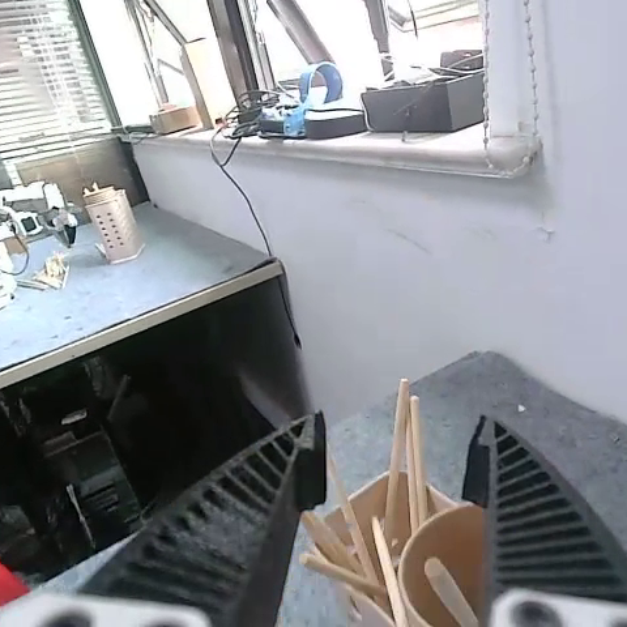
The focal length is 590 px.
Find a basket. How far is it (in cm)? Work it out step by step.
Location: (109, 208)
Edges: (97, 228), (132, 215)
Span in the image = sqrt((132 - 97)^2 + (228 - 215)^2) = 37 px
Physical span: about 9.4 cm
Distance from the camera = focal length * physical span / span in the image = 590 * 9.4 / 37 = 149.9 cm
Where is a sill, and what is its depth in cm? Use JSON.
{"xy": [448, 153], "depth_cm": 59.9}
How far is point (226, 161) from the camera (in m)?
1.257
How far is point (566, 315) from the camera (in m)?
0.569
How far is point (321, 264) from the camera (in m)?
1.030
